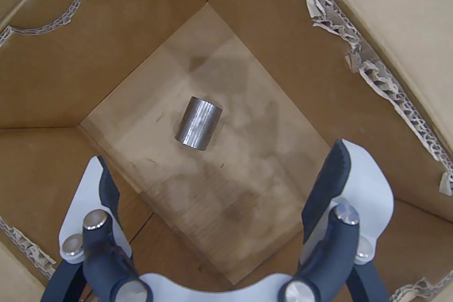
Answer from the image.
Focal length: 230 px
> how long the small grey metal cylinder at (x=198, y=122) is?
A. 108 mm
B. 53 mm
B. 53 mm
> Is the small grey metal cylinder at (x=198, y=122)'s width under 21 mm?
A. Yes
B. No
B. No
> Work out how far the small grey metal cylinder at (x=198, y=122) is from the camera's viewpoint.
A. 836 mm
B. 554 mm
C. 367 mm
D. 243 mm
D. 243 mm
